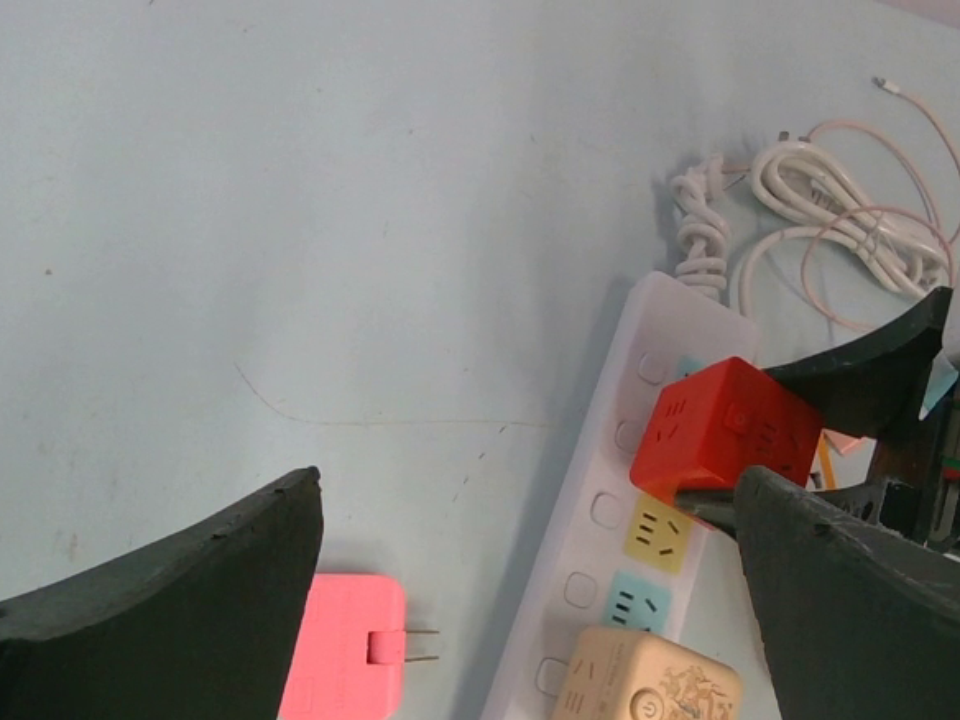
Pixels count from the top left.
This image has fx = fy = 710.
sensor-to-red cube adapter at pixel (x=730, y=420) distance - 0.31 m.
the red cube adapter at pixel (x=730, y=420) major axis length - 0.08 m.
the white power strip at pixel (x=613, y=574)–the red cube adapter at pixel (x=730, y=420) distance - 0.10 m.
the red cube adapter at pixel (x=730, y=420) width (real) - 0.06 m.
